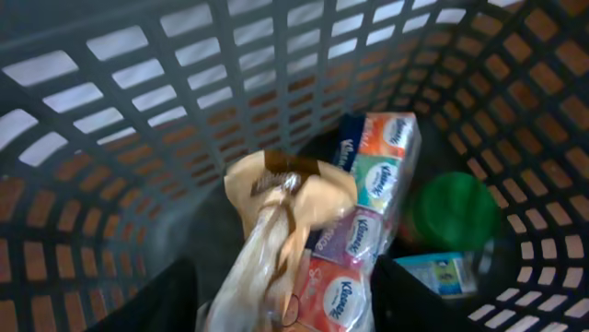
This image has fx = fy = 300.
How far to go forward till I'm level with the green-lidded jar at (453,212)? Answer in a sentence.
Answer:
Only counting the approach direction, the green-lidded jar at (453,212) is forward of the fingertip plane by 137 millimetres.
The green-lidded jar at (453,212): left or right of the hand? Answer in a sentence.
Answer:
To grasp the green-lidded jar at (453,212), the jaws have to slide right.
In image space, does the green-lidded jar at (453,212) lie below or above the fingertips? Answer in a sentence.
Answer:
In the frame, the green-lidded jar at (453,212) is above the fingertips.
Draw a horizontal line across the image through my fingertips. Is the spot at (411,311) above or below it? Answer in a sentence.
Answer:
In the image, the spot at (411,311) is below the fingertips.
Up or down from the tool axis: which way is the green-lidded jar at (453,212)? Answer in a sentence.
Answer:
For pointing at the green-lidded jar at (453,212), the required vertical shift in the tool frame is down.
